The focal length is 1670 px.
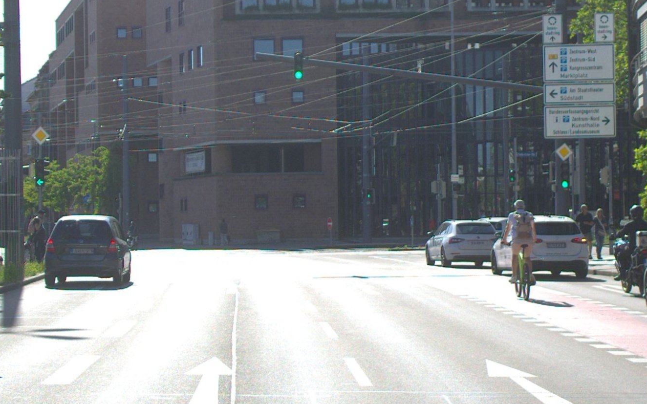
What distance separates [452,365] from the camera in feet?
56.9

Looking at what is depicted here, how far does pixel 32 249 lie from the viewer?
4179 cm

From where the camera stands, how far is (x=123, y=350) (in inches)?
735

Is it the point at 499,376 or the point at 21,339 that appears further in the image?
the point at 21,339

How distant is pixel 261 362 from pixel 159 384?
251 cm

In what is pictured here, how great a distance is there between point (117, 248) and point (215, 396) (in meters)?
21.3

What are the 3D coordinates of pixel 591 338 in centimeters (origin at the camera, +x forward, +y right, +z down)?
(2129, 341, 173)

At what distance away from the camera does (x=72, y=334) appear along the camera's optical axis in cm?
2132

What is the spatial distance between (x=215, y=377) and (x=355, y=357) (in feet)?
9.07

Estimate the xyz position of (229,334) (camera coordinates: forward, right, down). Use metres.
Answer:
(21.45, -1.21, 1.69)

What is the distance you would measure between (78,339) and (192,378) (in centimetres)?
493

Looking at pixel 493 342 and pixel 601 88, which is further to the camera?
pixel 601 88

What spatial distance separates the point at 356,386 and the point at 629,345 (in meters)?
6.28

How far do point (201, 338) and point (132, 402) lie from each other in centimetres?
691

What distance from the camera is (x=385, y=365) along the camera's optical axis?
17.3 meters

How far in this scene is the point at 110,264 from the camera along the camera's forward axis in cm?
3502

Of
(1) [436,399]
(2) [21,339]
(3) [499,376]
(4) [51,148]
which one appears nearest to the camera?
(1) [436,399]

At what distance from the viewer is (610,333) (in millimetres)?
22348

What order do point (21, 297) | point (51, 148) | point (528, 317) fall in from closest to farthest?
point (528, 317), point (21, 297), point (51, 148)

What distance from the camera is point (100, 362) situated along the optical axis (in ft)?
56.5

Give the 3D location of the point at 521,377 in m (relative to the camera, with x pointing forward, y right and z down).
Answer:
(16.21, 1.92, 1.69)

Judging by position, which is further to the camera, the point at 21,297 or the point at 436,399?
the point at 21,297

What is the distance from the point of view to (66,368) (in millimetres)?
16563
